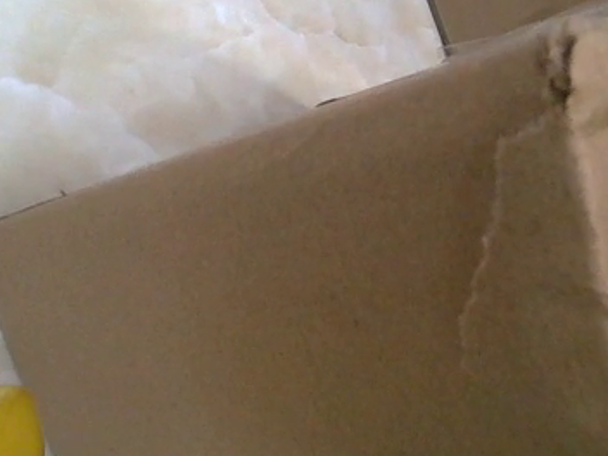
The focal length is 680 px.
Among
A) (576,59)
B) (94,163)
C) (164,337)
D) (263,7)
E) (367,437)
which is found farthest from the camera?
(263,7)

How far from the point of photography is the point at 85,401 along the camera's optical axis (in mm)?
154

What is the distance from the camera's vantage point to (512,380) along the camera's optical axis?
0.08m

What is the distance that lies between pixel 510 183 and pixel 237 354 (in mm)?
56

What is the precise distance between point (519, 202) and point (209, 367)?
64 mm

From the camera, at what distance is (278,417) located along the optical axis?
106mm

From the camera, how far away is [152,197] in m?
0.11

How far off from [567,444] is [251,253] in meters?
0.05

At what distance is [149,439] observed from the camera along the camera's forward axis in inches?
5.43

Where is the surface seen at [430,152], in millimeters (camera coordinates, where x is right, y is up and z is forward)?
(14, 8, 75)

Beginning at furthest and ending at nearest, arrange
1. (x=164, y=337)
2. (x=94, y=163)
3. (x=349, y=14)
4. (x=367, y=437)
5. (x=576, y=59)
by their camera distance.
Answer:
(x=349, y=14)
(x=94, y=163)
(x=164, y=337)
(x=367, y=437)
(x=576, y=59)

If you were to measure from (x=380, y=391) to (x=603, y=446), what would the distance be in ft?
0.09

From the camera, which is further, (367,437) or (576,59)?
(367,437)

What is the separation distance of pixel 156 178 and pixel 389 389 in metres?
0.05

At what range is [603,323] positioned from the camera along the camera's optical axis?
6.8 centimetres

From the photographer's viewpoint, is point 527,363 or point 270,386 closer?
point 527,363

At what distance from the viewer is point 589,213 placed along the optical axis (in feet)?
0.21

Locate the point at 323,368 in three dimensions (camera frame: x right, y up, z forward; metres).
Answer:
(0.003, -0.019, 0.095)

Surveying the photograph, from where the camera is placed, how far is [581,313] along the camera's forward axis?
0.226ft

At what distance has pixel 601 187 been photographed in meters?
0.07

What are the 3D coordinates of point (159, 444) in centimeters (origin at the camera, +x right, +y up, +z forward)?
(-2.8, -4.2, 13.6)

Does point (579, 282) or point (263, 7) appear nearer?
point (579, 282)
